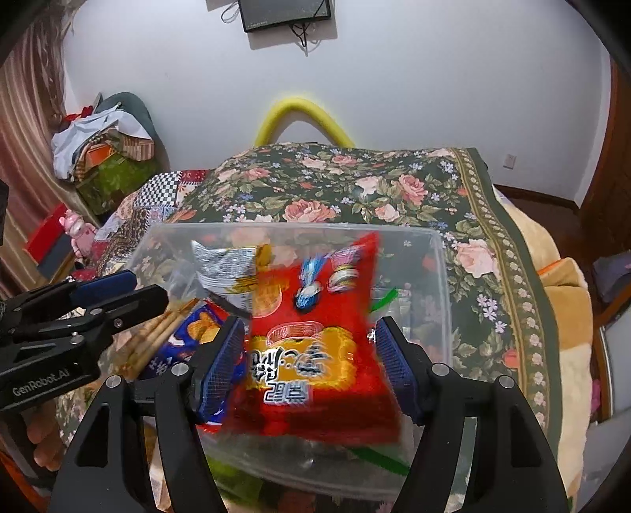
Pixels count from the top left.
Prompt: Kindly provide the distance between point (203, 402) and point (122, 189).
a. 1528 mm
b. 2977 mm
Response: a.

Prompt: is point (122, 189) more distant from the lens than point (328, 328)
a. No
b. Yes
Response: b.

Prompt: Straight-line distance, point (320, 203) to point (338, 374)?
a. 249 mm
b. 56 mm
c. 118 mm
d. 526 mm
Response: a.

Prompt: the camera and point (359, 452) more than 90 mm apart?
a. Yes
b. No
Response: a.

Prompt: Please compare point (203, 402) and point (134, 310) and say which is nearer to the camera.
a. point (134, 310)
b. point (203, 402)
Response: b.

